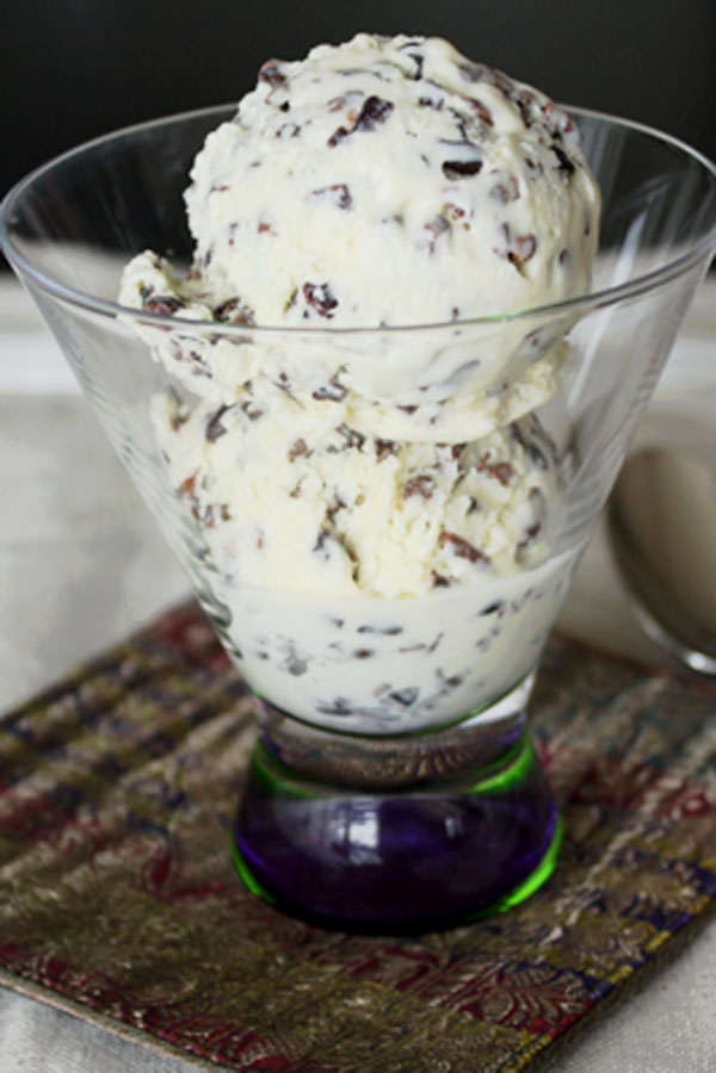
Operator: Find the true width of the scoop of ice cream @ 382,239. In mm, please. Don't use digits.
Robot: sixty-three millimetres
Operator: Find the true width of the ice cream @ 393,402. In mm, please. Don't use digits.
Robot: fifty-four millimetres
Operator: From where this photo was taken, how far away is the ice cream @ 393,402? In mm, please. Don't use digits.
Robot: two hundred eighty-four millimetres
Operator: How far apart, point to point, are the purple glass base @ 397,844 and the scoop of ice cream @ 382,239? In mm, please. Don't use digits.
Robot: one hundred millimetres
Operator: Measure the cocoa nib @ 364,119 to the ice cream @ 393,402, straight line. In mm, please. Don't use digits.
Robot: thirty-seven millimetres
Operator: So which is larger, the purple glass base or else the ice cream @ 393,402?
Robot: the ice cream
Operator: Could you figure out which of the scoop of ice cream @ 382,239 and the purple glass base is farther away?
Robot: the purple glass base
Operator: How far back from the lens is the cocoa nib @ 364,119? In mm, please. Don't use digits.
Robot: two hundred eighty-one millimetres
